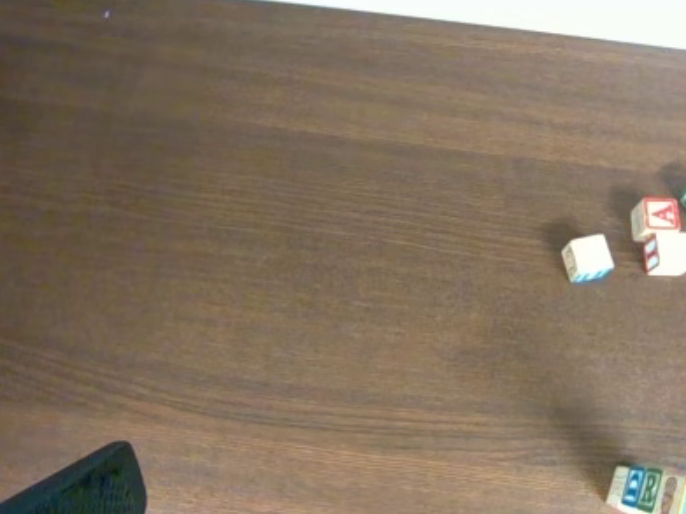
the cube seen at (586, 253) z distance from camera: 48.1 cm
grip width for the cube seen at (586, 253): 3.8 cm
